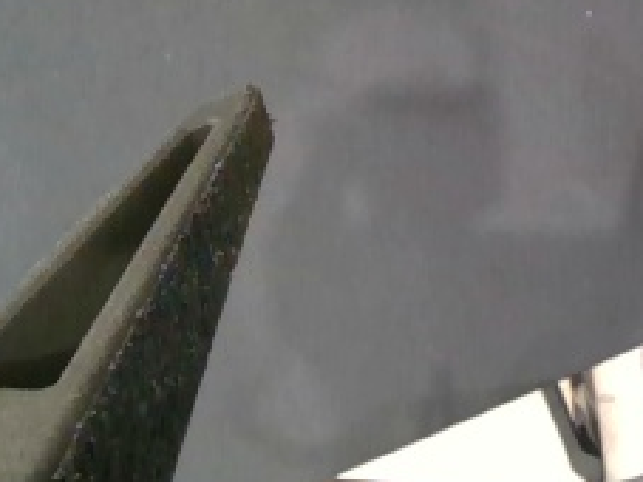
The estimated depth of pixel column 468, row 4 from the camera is 30 centimeters.
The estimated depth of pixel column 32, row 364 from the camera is 9 centimeters.
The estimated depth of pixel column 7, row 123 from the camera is 32 centimeters.
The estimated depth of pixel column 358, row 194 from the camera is 31 centimeters.
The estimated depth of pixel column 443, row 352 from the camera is 32 centimeters.
